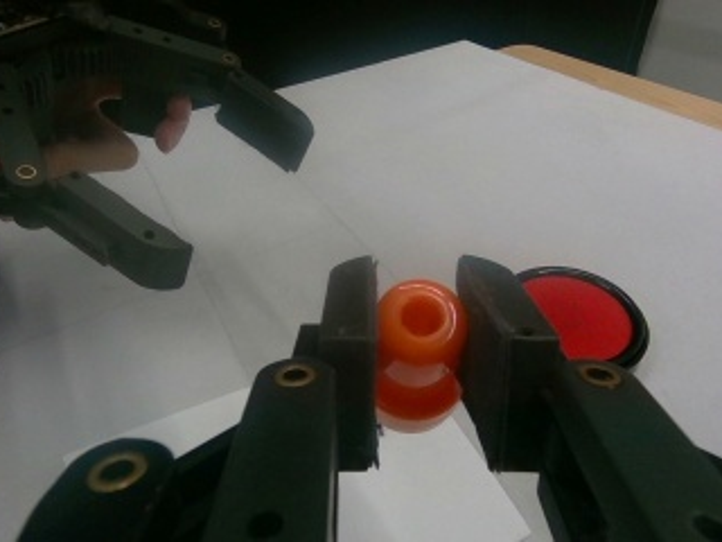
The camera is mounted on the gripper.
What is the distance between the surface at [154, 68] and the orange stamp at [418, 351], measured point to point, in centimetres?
14.8cm
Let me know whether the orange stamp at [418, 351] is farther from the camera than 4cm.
Yes
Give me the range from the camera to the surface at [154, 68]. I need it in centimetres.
17.6cm
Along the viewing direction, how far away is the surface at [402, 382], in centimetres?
9.4cm
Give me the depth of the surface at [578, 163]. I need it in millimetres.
346mm
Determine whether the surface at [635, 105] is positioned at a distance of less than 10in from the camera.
No
